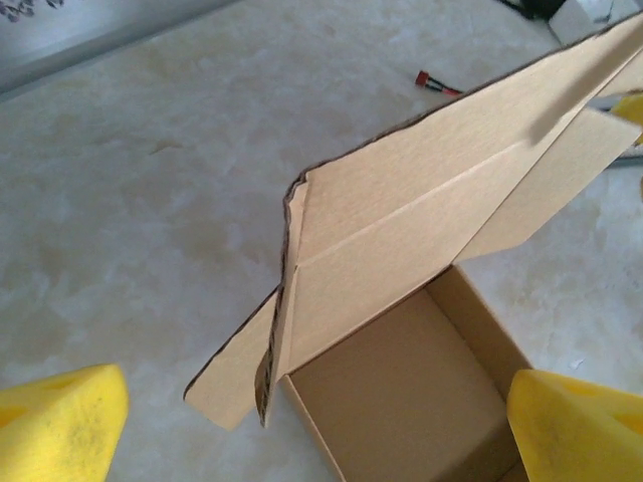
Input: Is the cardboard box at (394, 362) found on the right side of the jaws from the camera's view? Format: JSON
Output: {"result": true}
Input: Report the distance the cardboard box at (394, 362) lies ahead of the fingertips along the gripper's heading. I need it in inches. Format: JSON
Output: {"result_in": 6.7}
